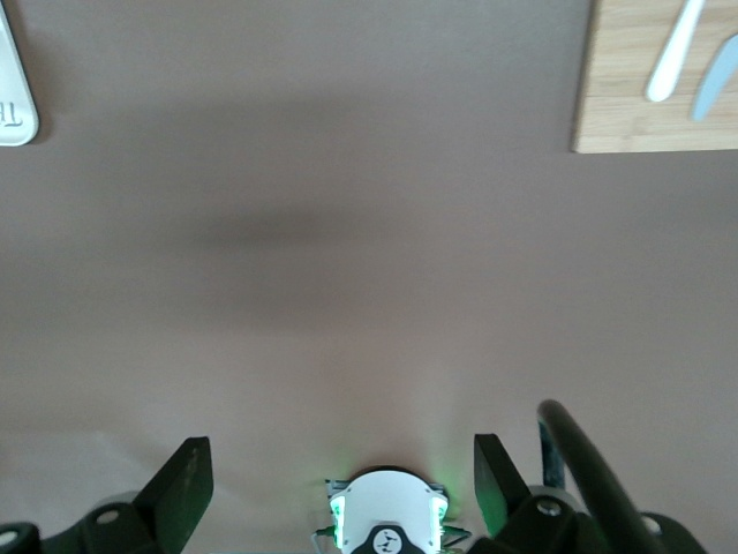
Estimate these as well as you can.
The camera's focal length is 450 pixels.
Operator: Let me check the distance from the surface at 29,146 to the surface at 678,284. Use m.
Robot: approx 0.764 m
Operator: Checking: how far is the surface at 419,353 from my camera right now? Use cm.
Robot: Maybe 59.4 cm.
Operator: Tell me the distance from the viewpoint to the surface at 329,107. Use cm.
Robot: Depth: 45.8 cm.
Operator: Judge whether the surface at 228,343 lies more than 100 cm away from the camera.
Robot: no
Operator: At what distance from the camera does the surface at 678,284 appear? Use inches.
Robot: I'd estimate 21.0 in.
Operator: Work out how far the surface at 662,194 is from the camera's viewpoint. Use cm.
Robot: The depth is 48.5 cm.
